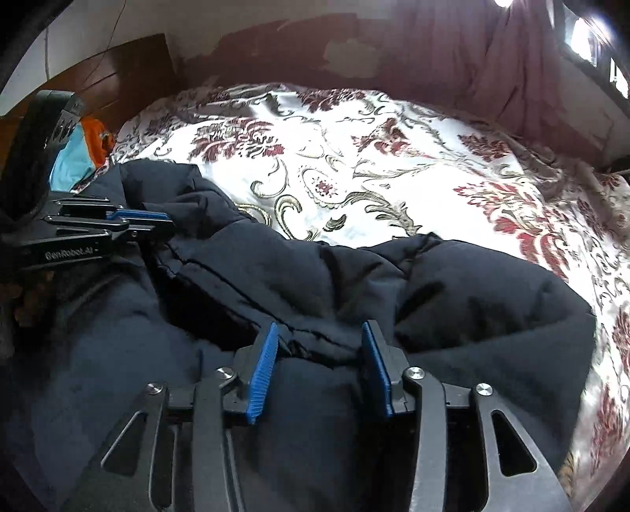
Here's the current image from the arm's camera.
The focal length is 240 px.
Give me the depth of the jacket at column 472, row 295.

11.0 cm

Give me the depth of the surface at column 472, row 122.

50.7 cm

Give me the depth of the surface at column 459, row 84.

50.8 cm

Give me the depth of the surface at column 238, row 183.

27.0 cm

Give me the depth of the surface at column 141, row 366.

9.7 cm

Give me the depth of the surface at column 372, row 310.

13.0 cm

